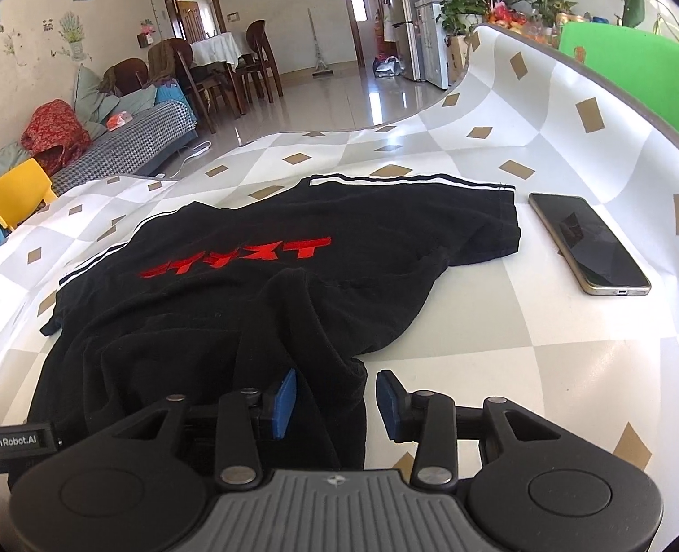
Tell me the distance from the viewpoint to the surface at (356,32). ~12 feet
Depth estimate for the surface at (417,28), please. ~7 feet
Tell me: the phone at (589,245) or the surface at (194,37), which is nearer the camera? the phone at (589,245)
The surface at (94,181) is how far from the camera? ~3 feet
How much distance lies between the surface at (237,302) and the phone at (589,245), point to point? ~1 foot
Guess how far the surface at (249,20) is from the lens. ~11 feet
Tell me how far into the scene the surface at (323,141) sits, measured from the camera. ~2 feet
